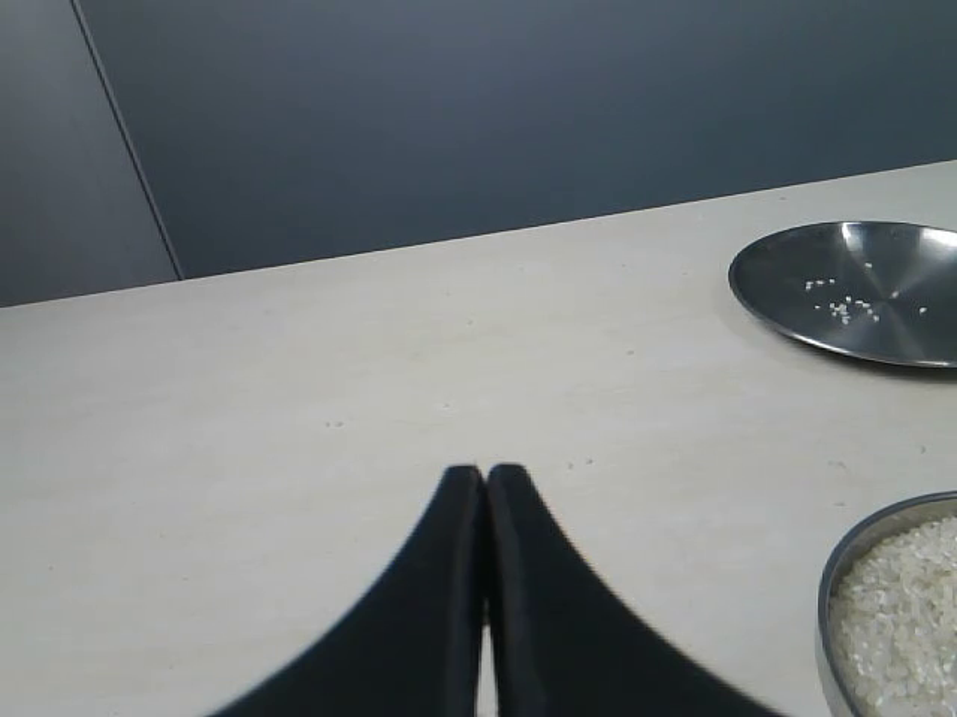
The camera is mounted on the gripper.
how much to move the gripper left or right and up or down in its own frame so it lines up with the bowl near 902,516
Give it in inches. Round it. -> right by 6 and down by 3
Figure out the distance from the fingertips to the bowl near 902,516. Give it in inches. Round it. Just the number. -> 8
